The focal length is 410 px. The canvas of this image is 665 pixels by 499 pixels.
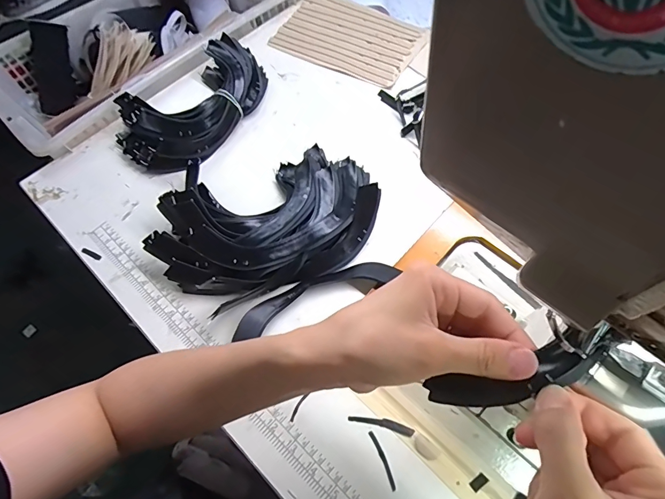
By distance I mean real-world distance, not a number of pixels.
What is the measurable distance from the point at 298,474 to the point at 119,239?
0.314 meters

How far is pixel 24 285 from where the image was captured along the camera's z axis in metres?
1.302

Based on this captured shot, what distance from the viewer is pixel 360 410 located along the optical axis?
37.9 cm

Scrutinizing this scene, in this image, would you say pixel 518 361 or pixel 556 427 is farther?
pixel 518 361

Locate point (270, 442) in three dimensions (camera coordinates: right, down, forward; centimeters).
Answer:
(-5.5, 17.3, 37.0)

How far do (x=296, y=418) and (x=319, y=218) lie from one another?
194mm

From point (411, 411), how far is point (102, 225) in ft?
1.279

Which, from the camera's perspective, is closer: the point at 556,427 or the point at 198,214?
the point at 556,427

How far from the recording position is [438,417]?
1.211ft

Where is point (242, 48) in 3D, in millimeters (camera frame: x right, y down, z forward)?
(-118, -261, 539)

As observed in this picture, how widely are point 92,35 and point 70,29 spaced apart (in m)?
0.038

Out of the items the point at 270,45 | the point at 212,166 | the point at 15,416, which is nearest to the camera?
the point at 15,416

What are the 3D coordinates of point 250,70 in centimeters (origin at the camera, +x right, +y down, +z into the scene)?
(-10.6, -23.1, 53.4)

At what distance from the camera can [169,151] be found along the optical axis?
485mm

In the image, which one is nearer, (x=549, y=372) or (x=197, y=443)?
(x=549, y=372)

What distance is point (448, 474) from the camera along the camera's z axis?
35.5 cm

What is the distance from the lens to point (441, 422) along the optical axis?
36.8 cm

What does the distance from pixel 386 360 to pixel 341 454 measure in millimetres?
200

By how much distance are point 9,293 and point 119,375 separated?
1.282m

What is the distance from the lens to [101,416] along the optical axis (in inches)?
11.99

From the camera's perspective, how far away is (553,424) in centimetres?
18.8

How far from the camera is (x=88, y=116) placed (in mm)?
512

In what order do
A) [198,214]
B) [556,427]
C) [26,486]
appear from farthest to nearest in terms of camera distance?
[198,214] > [26,486] > [556,427]
